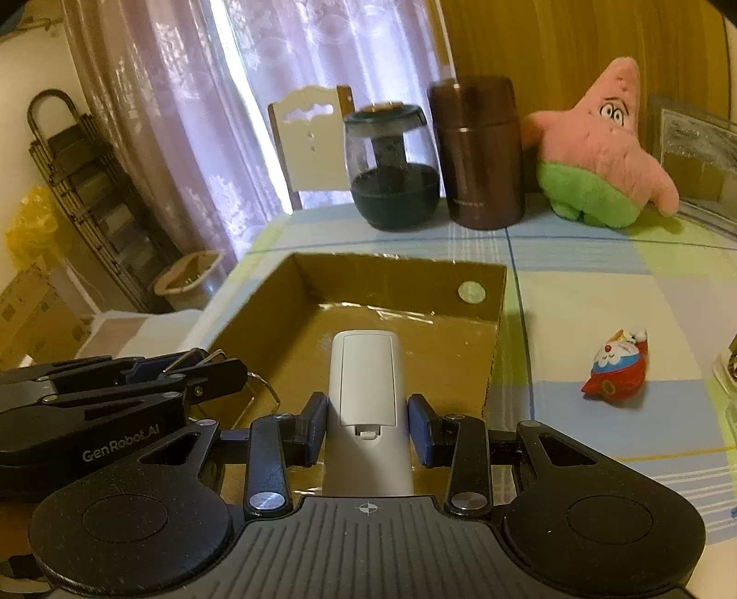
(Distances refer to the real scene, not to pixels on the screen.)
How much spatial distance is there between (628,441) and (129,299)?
2.087m

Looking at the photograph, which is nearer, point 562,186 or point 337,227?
point 562,186

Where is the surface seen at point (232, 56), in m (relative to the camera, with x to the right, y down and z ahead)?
(-0.547, -1.072, 1.026)

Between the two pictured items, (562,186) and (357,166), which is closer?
(562,186)

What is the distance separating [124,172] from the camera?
1540 mm

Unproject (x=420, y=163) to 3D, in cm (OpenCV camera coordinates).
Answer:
(7.1, -20.4, 41.8)

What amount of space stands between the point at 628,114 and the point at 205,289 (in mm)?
1778

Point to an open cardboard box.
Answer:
[491, 332]

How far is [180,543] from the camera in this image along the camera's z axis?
40 mm

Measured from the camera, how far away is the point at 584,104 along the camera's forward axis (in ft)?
1.032

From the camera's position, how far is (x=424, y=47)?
37.57 inches

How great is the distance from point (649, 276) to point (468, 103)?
283 millimetres

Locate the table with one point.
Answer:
(599, 295)

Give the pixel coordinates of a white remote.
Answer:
(364, 383)

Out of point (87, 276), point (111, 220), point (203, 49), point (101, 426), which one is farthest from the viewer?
point (111, 220)

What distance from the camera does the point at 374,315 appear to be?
34.4cm

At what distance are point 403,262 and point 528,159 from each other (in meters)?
0.267

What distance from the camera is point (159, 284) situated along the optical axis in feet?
5.545

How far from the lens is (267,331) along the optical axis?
0.319 meters

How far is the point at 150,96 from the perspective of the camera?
1167 mm
